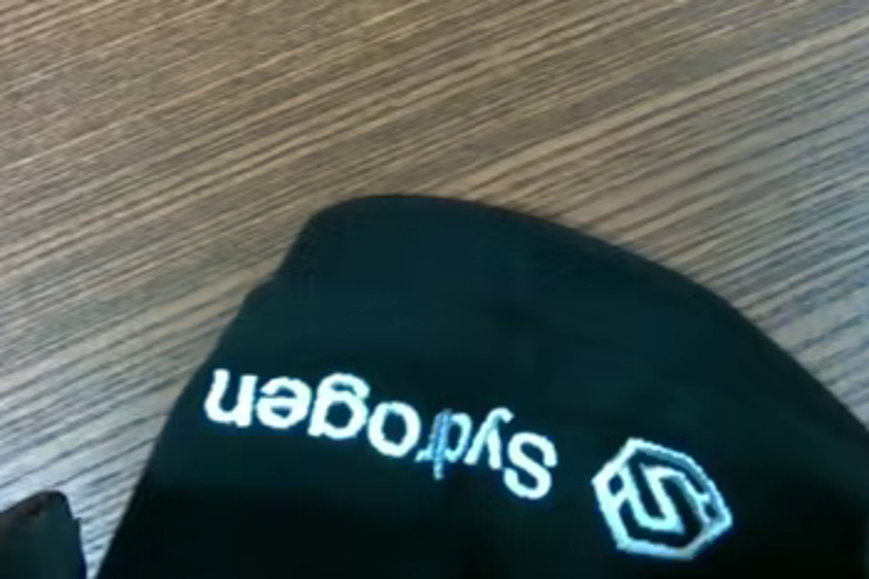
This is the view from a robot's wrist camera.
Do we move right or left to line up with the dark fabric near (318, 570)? left
